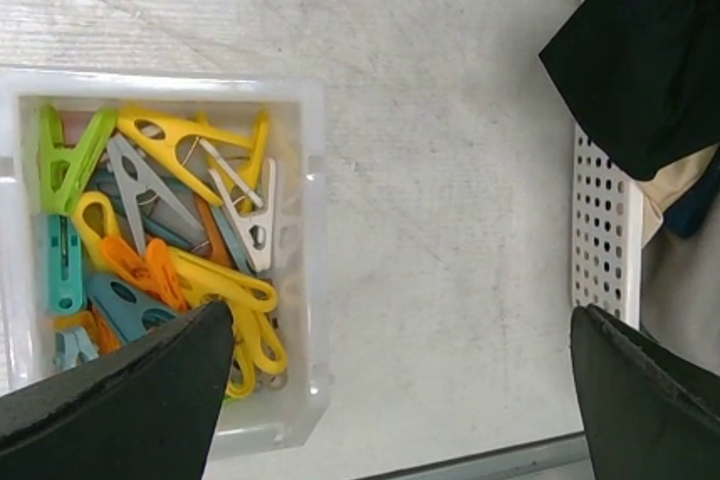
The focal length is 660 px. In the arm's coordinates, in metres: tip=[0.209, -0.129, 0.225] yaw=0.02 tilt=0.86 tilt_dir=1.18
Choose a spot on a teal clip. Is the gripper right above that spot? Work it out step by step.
Teal clip: at (62, 237)
Going straight down, the gripper lands at: (259, 235)
Offset right in the picture ≈ -0.083 m
Offset up in the picture ≈ 0.003 m
Picture right, in the arm's axes = (cos(yaw), sin(yaw)) = (cos(0.02), sin(0.02)) = (1.000, 0.020)
Picture up, in the arm's axes = (-sin(yaw), cos(yaw)) = (-0.020, 1.000)
Move = offset right · picture right + offset up · picture up = -0.083 · (1.000, 0.020) + 0.003 · (-0.020, 1.000) = (-0.083, 0.001) m
New position = tip + move = (0.209, -0.129) + (-0.083, 0.001) = (0.126, -0.128) m
Length of the move = √((-0.083)² + 0.001²) = 0.083 m
Lined up (within 0.02 m)? 0.083 ≥ 0.02, so no
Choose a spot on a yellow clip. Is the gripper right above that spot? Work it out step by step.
Yellow clip: at (166, 128)
Going straight down, the gripper lands at: (259, 235)
Offset right in the picture ≈ -0.041 m
Offset up in the picture ≈ 0.049 m
Picture right, in the arm's axes = (cos(yaw), sin(yaw)) = (cos(0.02), sin(0.02)) = (1.000, 0.020)
Picture up, in the arm's axes = (-sin(yaw), cos(yaw)) = (-0.020, 1.000)
Move = offset right · picture right + offset up · picture up = -0.041 · (1.000, 0.020) + 0.049 · (-0.020, 1.000) = (-0.042, 0.048) m
New position = tip + move = (0.209, -0.129) + (-0.042, 0.048) = (0.167, -0.081) m
Length of the move = √((-0.042)² + 0.048²) = 0.064 m
Lined up (within 0.02 m)? 0.064 ≥ 0.02, so no
